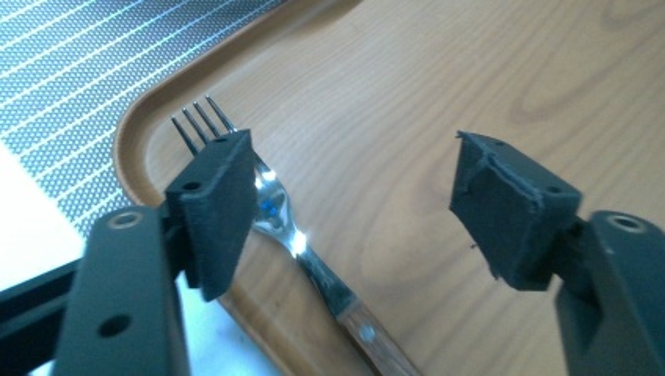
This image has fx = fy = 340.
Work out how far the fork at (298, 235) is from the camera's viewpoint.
Measured from the camera, the fork at (298, 235) is 14.8 cm away.

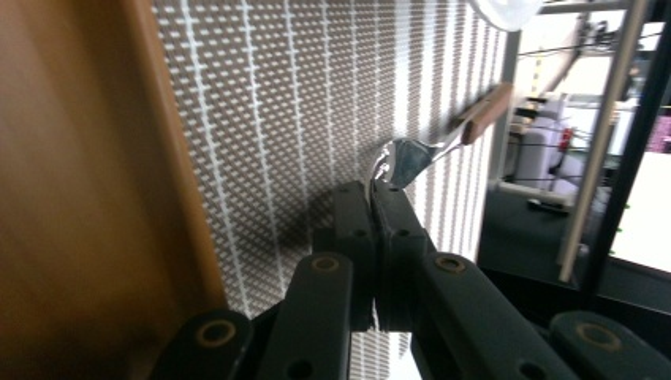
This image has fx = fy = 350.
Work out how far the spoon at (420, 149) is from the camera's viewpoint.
Measured from the camera, the spoon at (420, 149) is 12.5 cm away.

